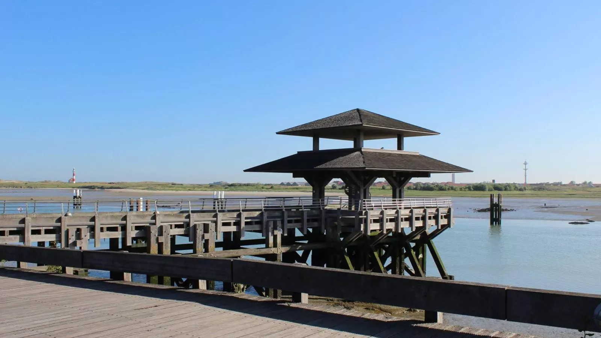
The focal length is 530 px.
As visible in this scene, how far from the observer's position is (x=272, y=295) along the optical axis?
22.2m

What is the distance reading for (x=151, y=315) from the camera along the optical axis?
7992 mm

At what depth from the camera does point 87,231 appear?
1931 centimetres

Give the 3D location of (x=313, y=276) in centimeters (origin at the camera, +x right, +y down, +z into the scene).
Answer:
(21, 171, 845)

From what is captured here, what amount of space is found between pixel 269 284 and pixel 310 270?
800mm

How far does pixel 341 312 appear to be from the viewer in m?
8.20

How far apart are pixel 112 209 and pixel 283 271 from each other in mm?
67186

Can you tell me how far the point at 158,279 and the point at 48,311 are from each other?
14.0m

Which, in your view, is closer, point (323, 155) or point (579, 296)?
point (579, 296)

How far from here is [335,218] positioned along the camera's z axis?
2528 centimetres

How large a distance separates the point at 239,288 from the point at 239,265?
50.3ft

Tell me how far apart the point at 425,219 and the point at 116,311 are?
21602 mm

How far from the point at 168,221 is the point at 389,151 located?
13650mm

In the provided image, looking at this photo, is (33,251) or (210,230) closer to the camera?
(33,251)

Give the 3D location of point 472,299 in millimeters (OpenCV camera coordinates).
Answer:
(2309, 1759, 7160)

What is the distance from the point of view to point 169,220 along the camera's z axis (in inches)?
824

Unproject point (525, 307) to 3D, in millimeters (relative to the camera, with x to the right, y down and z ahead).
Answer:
(2907, 1792, 6879)

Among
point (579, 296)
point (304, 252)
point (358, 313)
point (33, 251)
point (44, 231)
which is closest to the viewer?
point (579, 296)

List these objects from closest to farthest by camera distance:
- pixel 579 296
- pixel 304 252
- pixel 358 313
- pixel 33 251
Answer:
pixel 579 296, pixel 358 313, pixel 33 251, pixel 304 252

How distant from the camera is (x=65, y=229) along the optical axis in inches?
744

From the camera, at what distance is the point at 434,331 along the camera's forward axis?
7.18 metres

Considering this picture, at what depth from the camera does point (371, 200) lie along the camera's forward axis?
27391 mm
